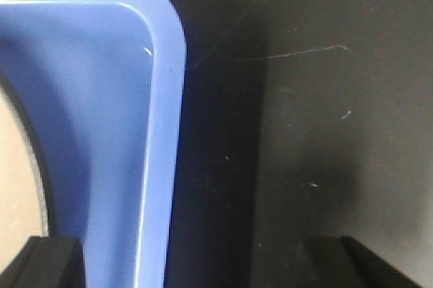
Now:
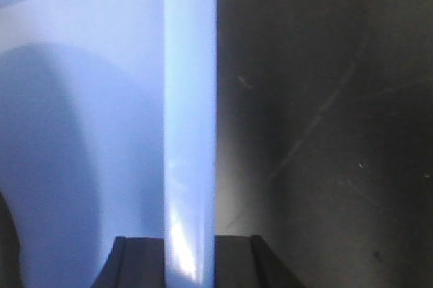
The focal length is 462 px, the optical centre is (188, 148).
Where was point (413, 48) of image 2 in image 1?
[298, 6]
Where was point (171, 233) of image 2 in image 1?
moved
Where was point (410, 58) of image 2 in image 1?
[292, 18]
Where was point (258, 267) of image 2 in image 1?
on the gripper
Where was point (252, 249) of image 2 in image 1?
on the gripper
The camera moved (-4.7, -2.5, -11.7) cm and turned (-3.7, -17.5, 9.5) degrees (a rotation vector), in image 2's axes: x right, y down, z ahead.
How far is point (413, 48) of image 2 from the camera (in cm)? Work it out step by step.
Match in image 1: (298, 6)
Lens distortion: small
With the camera's turn undone = (298, 6) rotated by (3.7, 17.5, -9.5) degrees = (436, -79)
Disparity in y = -79 - 48 = -127 px
Pixels from centre = -79 - 148 = -227 px
Depth = (focal length * move down - pixels from centre * move ahead) / disparity = (462 * (-2.5) - (-227) * (-11.7)) / (-127) = (-1155 - 2655.9) / (-127) = -3810.9 / (-127) = 30.0 cm
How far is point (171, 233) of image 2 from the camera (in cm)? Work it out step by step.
Match in image 1: it moved, so can't triangulate
Depth: about 9.0 cm
